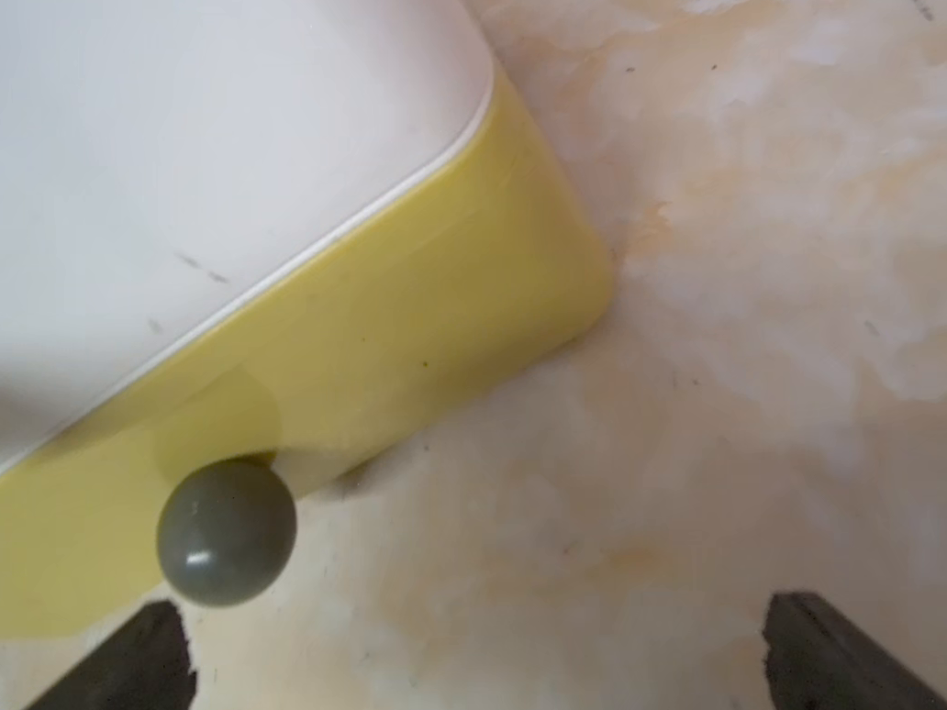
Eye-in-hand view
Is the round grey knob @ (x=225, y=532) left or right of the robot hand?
left
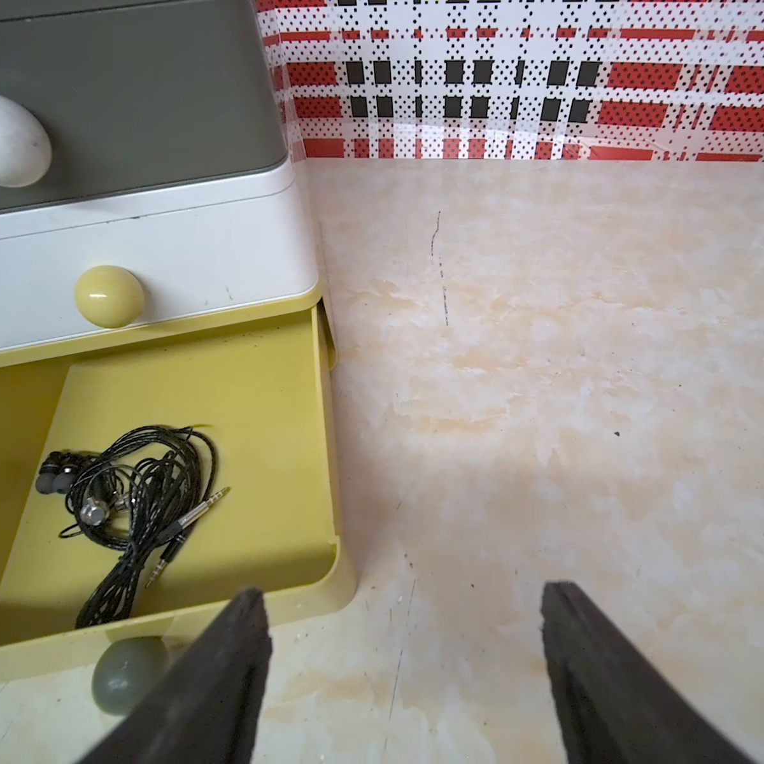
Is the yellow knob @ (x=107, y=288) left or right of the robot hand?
left
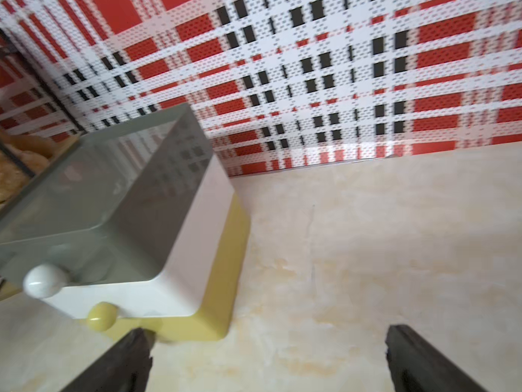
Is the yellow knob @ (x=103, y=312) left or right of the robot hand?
left
